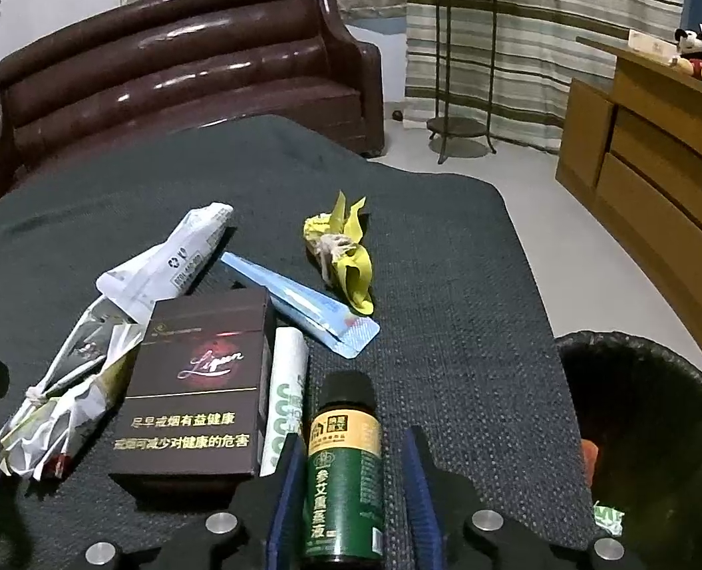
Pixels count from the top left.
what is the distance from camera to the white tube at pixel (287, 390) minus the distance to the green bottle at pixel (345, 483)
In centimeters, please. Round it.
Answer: 3 cm
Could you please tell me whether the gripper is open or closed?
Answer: The gripper is open, with its jaws apart on either side of the bottle.
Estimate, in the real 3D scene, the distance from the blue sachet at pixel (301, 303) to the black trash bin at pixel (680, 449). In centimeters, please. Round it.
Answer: 33 cm
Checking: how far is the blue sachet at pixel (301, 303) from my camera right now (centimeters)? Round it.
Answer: 18 cm
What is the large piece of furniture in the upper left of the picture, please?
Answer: It is a shiny dark reddish-brown sofa.
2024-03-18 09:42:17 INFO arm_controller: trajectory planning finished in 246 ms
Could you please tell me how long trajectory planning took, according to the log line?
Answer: 246 ms
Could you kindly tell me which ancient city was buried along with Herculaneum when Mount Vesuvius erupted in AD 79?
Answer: Pompeii
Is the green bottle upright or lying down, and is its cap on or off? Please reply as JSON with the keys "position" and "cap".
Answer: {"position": "lying down", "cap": "on"}
